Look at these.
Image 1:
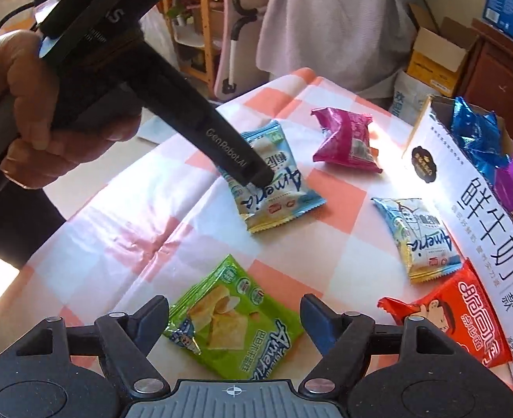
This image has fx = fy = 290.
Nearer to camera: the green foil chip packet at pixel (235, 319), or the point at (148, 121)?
the green foil chip packet at pixel (235, 319)
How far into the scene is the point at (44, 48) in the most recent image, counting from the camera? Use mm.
88 millimeters
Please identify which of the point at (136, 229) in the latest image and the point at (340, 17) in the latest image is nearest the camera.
the point at (136, 229) in the latest image
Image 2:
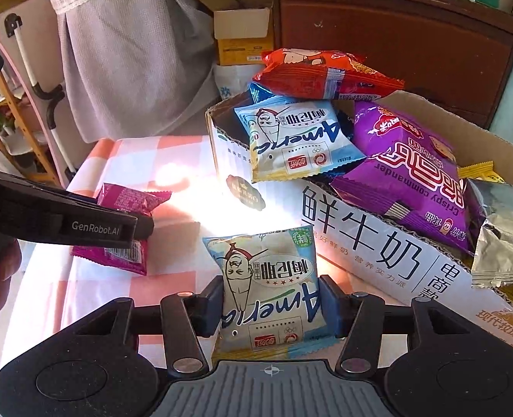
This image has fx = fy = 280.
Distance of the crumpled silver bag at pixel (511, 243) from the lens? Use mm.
114 millimeters
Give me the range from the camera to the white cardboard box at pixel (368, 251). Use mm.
166 millimeters
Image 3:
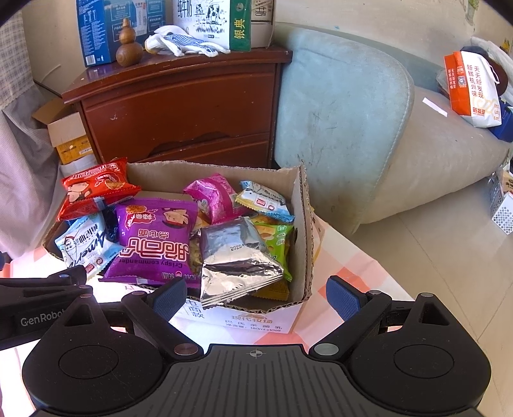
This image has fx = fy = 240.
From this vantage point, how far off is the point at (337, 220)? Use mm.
486 millimeters
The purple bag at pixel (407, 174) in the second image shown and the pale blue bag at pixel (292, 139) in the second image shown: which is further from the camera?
the pale blue bag
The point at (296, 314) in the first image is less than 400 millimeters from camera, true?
yes
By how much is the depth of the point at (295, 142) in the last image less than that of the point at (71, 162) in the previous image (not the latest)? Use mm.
166 millimeters
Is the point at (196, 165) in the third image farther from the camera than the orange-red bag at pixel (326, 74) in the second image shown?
yes
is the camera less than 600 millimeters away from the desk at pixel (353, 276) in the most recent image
yes
